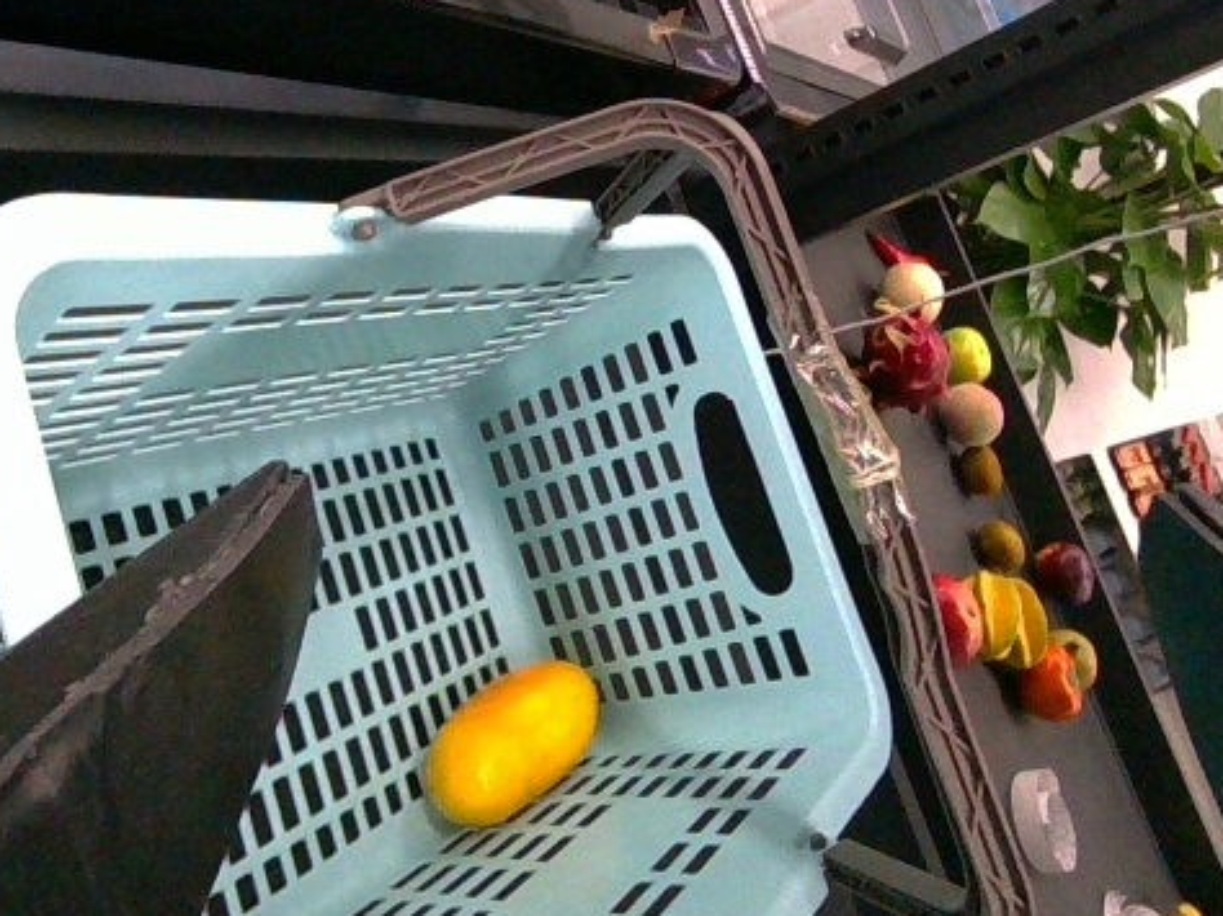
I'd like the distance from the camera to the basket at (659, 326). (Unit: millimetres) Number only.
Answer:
545
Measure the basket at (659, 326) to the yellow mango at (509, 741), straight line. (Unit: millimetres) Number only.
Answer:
218
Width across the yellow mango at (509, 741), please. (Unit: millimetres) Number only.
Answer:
58
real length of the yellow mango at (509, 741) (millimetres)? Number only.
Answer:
102
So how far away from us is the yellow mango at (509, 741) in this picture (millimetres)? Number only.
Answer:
488
